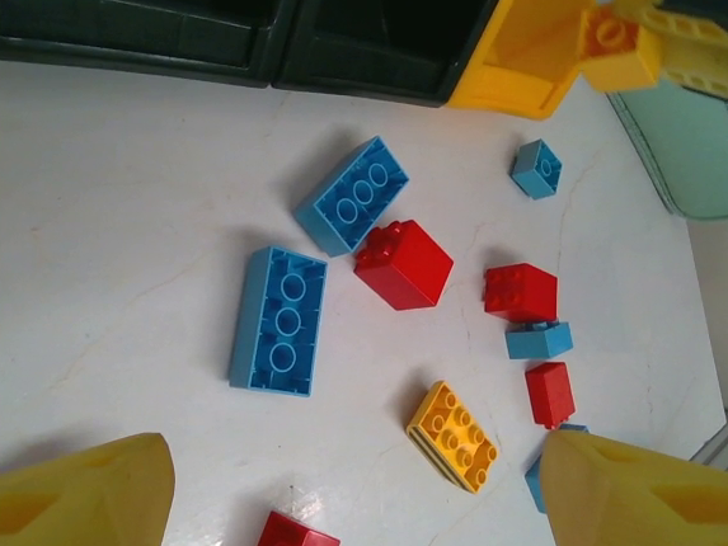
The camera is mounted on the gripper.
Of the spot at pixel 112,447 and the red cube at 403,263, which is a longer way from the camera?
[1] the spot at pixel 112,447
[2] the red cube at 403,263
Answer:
[2]
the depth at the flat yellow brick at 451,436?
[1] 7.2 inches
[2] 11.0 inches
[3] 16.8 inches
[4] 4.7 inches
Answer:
[2]
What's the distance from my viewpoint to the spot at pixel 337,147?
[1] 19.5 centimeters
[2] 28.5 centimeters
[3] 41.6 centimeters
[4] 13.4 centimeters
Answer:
[2]
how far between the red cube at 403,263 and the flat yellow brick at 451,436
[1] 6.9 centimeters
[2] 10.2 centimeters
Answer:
[2]
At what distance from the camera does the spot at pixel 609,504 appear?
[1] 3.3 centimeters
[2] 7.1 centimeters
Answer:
[2]
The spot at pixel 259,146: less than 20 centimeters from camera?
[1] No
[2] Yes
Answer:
[1]
